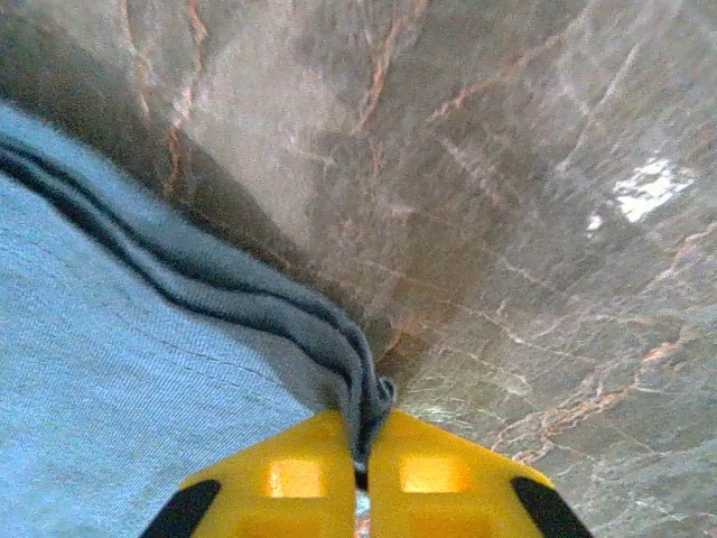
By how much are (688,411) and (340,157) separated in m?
0.08

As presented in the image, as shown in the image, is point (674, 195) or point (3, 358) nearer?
point (674, 195)

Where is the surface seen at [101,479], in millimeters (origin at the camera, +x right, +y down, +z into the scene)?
(-74, 60, 122)

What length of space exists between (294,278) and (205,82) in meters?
0.04

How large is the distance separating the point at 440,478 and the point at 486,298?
0.101 feet

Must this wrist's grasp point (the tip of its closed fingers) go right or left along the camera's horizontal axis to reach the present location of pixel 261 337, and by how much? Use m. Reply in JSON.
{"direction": "left", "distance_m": 0.020}

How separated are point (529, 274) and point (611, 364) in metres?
0.02

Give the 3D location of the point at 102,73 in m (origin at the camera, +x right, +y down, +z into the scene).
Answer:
(-0.039, -0.029, 0.066)

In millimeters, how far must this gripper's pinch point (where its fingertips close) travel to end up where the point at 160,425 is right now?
50

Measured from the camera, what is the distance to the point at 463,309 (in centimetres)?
7.6

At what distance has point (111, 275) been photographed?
82 millimetres

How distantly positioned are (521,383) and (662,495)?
43mm

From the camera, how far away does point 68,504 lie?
0.13 metres

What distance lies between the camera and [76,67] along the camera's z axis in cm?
6.6

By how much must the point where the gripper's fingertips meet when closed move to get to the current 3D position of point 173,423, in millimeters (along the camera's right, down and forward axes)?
(-45, 2, 9)

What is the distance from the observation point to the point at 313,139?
66mm

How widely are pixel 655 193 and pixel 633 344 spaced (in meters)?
0.03

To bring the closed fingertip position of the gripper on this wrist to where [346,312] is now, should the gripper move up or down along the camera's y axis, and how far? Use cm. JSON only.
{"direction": "up", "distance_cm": 2.7}

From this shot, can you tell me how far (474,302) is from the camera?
0.07 meters

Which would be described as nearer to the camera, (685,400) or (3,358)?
(685,400)

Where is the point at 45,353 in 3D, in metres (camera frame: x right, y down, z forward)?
(-0.071, 0.020, 0.097)

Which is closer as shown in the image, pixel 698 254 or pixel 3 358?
pixel 698 254

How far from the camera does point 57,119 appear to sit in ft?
0.23

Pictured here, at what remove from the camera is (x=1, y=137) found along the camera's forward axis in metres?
0.07

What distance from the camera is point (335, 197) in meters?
0.07
